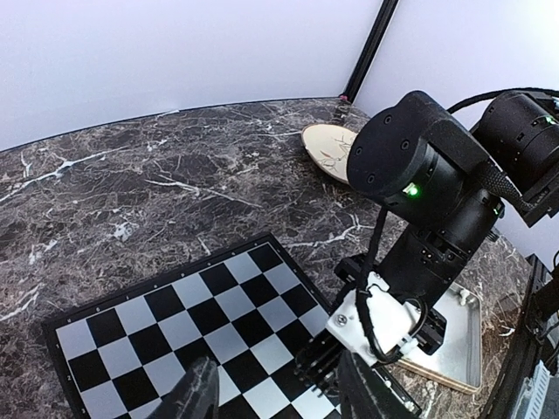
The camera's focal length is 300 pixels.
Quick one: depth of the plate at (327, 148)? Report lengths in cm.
56.7

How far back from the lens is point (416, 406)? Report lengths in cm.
24.7

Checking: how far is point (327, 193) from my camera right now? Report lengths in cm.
48.4

